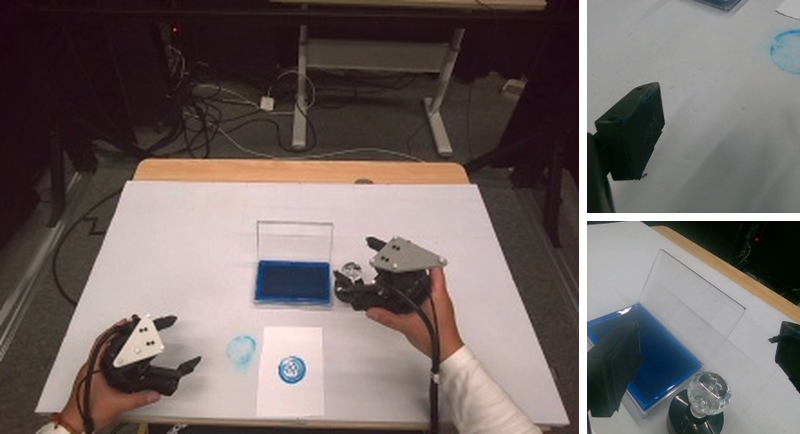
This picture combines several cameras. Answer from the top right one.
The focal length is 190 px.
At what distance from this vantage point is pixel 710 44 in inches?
6.86

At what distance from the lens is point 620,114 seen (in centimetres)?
7.5

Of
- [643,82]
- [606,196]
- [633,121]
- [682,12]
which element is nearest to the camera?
[606,196]

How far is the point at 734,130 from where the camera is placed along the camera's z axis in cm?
12.7

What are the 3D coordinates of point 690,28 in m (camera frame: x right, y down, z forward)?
(-0.002, -0.077, 0.194)

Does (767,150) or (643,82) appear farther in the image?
(643,82)

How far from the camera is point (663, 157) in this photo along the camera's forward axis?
13.2cm

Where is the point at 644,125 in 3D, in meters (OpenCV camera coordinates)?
(-0.020, 0.008, 0.086)

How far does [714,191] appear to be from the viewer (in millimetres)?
112

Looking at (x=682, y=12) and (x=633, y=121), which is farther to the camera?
(x=682, y=12)

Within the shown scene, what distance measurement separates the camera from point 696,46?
0.178 m

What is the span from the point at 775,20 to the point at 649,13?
0.457 feet

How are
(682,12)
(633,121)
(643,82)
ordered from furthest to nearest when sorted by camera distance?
(682,12) → (643,82) → (633,121)

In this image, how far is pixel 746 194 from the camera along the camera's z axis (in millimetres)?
106

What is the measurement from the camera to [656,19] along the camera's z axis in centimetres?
21.6

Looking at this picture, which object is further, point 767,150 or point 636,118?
point 767,150

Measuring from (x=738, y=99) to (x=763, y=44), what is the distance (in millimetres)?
58

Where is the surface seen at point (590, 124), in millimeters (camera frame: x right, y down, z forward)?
(-79, 14, 164)

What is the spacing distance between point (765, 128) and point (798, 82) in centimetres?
4.5

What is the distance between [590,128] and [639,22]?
127 millimetres

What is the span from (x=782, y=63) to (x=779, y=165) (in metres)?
0.080

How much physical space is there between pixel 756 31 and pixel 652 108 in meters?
0.127

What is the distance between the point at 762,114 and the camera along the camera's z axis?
4.99 inches
